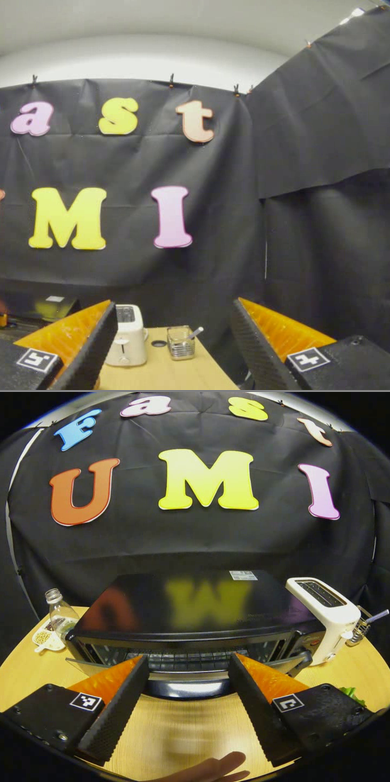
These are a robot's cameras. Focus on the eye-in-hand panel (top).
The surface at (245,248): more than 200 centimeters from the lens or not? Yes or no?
no

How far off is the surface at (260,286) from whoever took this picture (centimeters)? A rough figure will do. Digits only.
107

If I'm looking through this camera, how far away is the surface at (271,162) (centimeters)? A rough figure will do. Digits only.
109

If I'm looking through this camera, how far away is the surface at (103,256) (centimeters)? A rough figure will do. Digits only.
92

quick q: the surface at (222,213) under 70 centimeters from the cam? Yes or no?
no

